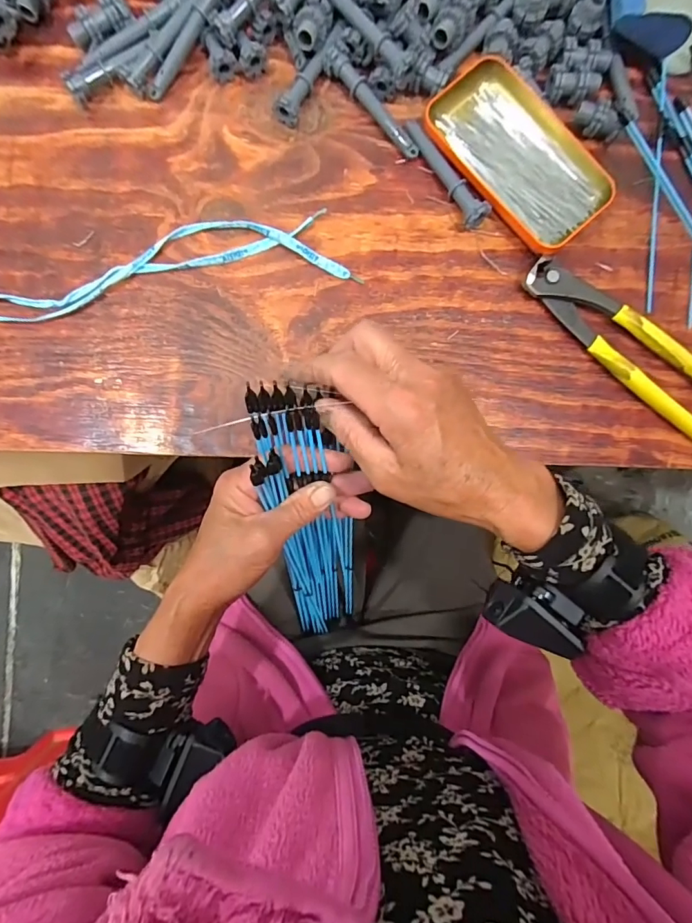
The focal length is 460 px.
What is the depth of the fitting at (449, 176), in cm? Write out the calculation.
Opposite edges: (413, 120), (479, 225)
Actual size ≈ 9.3 cm
Size in the image = √((479 - 413)² + (225 - 120)²) = 124 px
Depth = focal length × actual size / size in the image = 460 × 9.3 / 124 = 34.5 cm
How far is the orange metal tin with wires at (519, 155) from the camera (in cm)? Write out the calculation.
Opposite edges: (453, 80), (586, 227)
Actual size ≈ 14.9 cm
Size in the image = √((586 - 453)² + (227 - 80)²) = 198 px
Depth = focal length × actual size / size in the image = 460 × 14.9 / 198 = 34.6 cm
